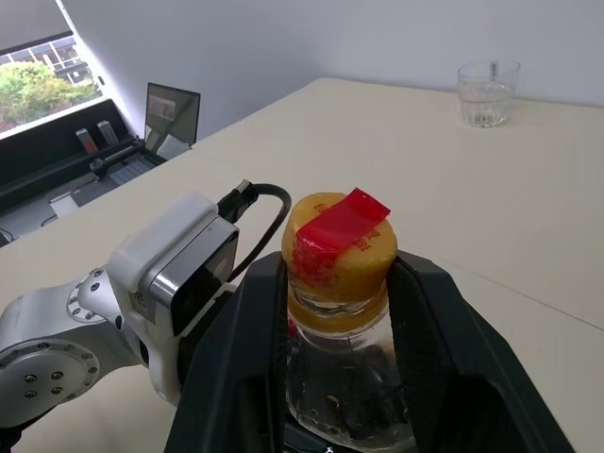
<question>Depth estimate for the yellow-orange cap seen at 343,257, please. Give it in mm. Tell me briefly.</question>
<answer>Approximately 84 millimetres.</answer>
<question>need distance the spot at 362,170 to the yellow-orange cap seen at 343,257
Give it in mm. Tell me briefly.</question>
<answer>approx 473 millimetres</answer>
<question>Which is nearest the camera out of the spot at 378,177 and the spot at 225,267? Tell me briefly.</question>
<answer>The spot at 225,267, it seems.</answer>
